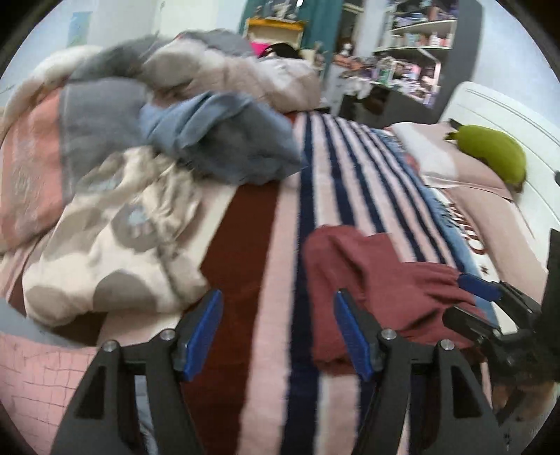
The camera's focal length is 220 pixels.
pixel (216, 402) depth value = 133mm.
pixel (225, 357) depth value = 164mm.
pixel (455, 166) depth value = 532mm.
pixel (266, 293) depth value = 224mm.
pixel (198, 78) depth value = 356mm.
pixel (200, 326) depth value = 82mm.
